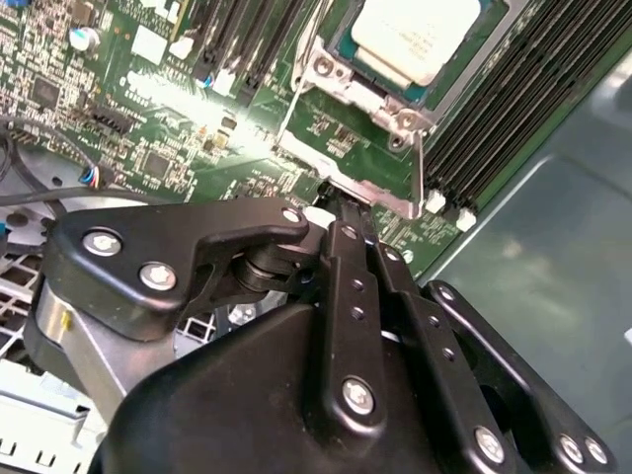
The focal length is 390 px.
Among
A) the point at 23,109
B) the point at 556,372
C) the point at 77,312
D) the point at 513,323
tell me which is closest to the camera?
the point at 77,312

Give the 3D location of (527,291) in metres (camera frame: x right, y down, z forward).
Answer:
(0.092, 0.025, 0.168)

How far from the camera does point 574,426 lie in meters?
0.09

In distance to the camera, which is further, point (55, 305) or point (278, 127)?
point (278, 127)

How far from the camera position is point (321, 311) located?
88mm

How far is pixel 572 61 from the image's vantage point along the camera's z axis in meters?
0.18

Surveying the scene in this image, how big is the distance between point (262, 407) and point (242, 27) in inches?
6.27

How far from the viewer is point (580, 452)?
82 mm

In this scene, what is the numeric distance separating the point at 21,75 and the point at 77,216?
0.16m

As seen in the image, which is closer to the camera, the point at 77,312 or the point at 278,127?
the point at 77,312

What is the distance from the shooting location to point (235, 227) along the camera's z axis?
0.10 m

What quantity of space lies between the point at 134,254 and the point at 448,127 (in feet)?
0.54

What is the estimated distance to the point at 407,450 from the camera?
0.07m

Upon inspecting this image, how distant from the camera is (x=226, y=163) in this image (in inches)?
8.04

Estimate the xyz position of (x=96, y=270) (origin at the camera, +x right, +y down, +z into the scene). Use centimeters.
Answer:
(-3.8, 0.6, 6.7)

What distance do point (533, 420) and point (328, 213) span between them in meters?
0.09

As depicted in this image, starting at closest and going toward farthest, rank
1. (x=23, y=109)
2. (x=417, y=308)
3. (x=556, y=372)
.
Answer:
(x=417, y=308)
(x=556, y=372)
(x=23, y=109)

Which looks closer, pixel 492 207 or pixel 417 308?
pixel 417 308

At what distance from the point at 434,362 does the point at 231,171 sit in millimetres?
154

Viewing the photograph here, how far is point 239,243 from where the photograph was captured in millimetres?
101

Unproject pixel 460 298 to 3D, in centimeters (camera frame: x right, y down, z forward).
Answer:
(4.7, 2.1, 12.6)

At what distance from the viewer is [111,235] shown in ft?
0.25
